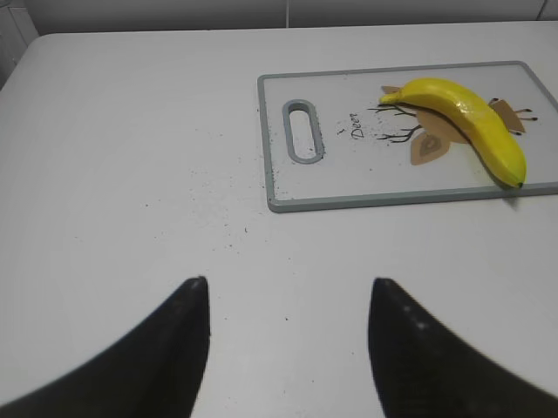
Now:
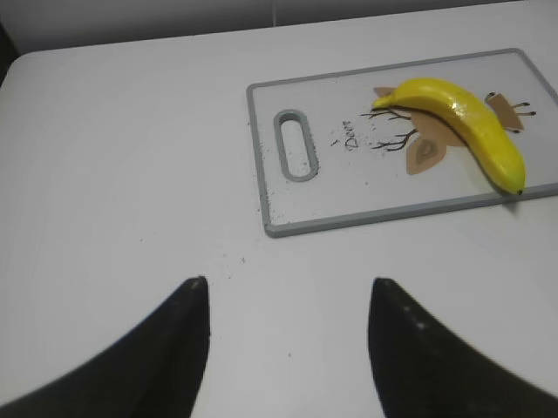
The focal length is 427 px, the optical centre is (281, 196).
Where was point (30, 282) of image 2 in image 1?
[29, 238]
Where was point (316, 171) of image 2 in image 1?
[321, 156]
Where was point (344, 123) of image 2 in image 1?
[351, 115]
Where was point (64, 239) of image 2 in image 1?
[68, 201]
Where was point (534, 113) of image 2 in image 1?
[535, 119]
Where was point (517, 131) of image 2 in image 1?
[519, 134]
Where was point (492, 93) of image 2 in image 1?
[495, 99]
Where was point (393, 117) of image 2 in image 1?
[399, 113]
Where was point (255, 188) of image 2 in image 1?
[261, 168]
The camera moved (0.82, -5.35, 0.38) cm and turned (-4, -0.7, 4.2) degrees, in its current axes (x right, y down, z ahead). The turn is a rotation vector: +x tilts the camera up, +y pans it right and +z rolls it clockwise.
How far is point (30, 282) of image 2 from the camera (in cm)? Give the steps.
Match in image 1: (29, 238)
Lens distortion: small
Corrected for the turn = (29, 238) rotated by (4, 0.7, -4.2) degrees = (40, 226)
Parallax in y = 226 − 282 = -56 px
Pixels from centre = 226 − 196 = 30 px
Depth = (focal length × move down − pixels from centre × move ahead) ÷ parallax = (427 × (-5.35) − 30 × 0.38) ÷ (-56) = (-2284.45 − 11.4) ÷ (-56) = -2295.85 ÷ (-56) = 41.0 cm
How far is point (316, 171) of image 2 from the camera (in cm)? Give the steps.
Match in image 1: (321, 156)
Lens distortion: small
Corrected for the turn = (321, 156) rotated by (4, 0.7, -4.2) degrees = (322, 123)
Parallax in y = 123 − 171 = -48 px
Pixels from centre = 123 − 196 = -73 px
Depth = (focal length × move down − pixels from centre × move ahead) ÷ parallax = (427 × (-5.35) − (-73) × 0.38) ÷ (-48) = (-2284.45 − (-27.74)) ÷ (-48) = -2256.71 ÷ (-48) = 47.0 cm
